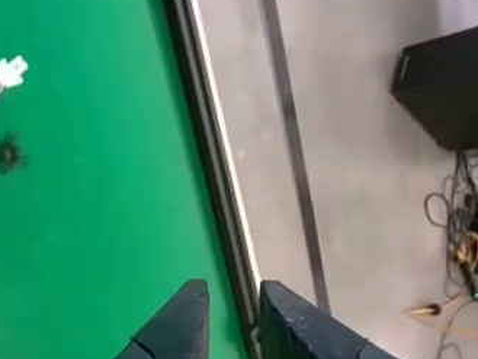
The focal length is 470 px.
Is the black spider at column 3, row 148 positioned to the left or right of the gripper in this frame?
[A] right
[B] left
B
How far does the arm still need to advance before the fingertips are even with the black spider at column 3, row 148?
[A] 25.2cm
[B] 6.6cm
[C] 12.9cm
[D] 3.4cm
A
